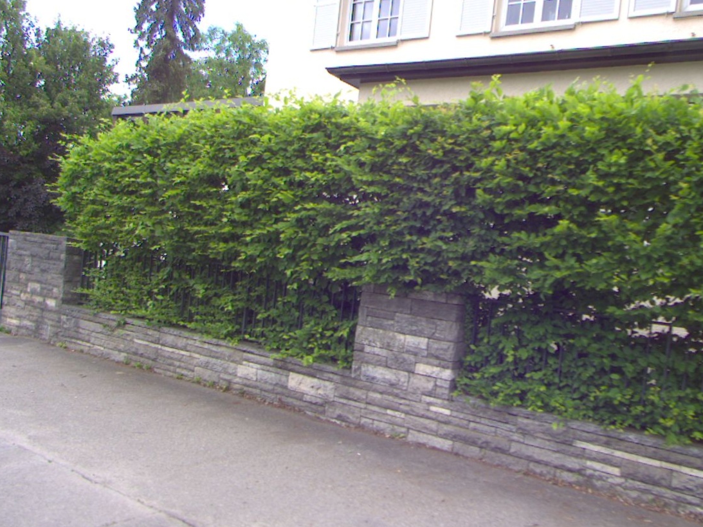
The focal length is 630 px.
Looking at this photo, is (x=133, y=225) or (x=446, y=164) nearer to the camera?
(x=446, y=164)

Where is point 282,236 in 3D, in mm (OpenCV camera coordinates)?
(-665, -247, 6358)

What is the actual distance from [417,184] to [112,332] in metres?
4.68

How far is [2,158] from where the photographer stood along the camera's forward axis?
805 inches

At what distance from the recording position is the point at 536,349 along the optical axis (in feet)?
16.4

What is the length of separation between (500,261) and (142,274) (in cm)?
492

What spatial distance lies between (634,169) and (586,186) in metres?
0.33

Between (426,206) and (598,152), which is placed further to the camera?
(426,206)

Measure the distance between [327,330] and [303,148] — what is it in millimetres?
1682

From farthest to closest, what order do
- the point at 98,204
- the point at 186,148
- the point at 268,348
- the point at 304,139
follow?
the point at 98,204 > the point at 186,148 > the point at 268,348 > the point at 304,139

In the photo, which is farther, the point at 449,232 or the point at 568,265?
the point at 449,232

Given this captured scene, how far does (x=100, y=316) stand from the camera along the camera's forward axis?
822 centimetres

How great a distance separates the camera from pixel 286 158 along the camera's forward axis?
6095mm

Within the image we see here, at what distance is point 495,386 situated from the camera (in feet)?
17.1

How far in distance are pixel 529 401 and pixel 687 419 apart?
1177mm

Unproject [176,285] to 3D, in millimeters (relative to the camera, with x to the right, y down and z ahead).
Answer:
(-1995, 246, 7576)

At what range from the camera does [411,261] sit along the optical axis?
5245 millimetres

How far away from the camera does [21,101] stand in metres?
21.8

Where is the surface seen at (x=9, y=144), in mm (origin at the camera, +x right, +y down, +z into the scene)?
(-10240, -3411, 20626)

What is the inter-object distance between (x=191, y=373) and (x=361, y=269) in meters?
2.44

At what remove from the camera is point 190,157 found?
6.90 metres

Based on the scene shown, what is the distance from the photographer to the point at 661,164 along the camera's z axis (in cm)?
402

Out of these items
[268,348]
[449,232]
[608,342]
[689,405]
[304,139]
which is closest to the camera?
[689,405]
